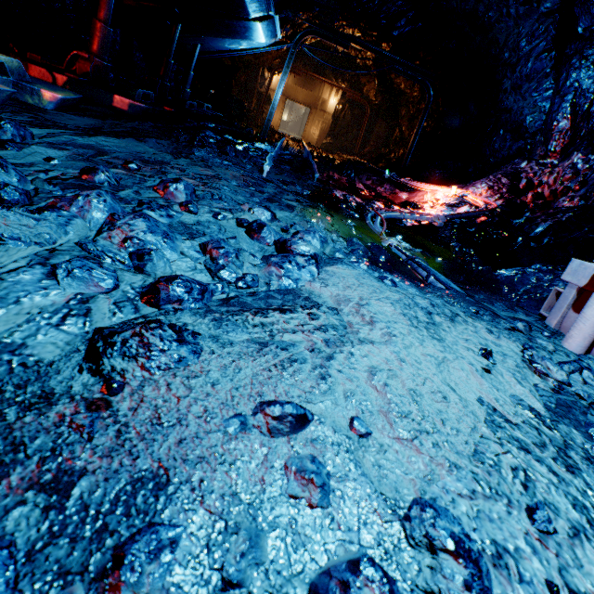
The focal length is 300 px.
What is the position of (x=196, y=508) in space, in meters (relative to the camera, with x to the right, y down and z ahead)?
(-0.17, 0.36, 0.51)

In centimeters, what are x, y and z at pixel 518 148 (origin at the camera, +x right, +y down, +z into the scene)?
(529, -356, 710)

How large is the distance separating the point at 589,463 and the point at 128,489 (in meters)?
1.30

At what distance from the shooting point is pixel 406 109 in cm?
1391

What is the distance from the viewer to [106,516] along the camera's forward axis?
1.52 feet

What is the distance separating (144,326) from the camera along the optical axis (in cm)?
83

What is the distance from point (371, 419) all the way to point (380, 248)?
2.26 metres

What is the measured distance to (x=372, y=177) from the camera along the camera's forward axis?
25.5 feet

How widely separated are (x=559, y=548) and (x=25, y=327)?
1.35 m

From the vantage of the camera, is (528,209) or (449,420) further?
(528,209)

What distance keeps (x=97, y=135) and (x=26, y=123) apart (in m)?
0.49

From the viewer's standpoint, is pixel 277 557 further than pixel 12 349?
No

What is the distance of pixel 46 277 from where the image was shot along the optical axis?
3.01ft

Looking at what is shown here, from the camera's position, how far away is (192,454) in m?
0.59

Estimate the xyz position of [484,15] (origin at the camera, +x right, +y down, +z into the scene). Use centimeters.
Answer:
(407, -610, 643)

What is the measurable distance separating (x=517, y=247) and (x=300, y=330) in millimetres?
4284

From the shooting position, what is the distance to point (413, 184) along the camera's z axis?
7.02 m

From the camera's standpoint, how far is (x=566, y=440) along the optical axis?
1006mm

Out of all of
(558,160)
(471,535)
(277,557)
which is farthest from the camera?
(558,160)

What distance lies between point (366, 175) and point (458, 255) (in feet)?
14.7

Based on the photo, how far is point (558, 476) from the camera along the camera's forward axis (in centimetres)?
84

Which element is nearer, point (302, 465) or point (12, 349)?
point (302, 465)

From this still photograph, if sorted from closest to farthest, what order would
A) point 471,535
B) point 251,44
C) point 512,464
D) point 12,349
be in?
point 471,535
point 12,349
point 512,464
point 251,44
